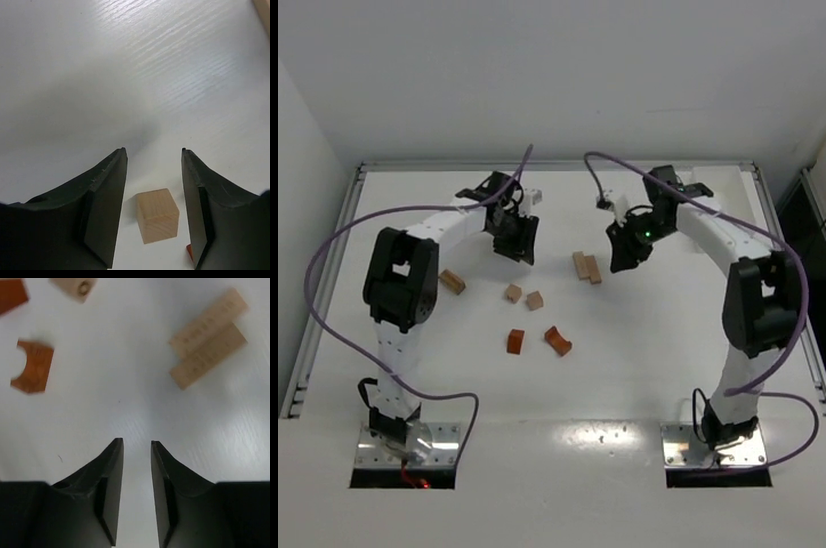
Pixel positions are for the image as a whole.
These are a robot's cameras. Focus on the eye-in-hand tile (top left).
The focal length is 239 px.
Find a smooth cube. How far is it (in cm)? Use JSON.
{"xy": [157, 215], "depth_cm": 18.7}
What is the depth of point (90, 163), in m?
0.180
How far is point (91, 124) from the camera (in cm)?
16.7
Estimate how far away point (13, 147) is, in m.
0.156
